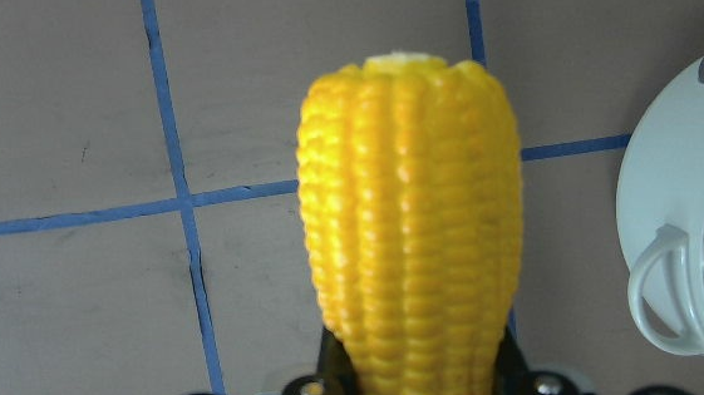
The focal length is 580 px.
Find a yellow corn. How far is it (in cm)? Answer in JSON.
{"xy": [408, 152], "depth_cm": 11.5}
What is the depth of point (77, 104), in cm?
44.5
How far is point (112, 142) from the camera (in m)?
0.45
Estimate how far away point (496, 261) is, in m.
0.12
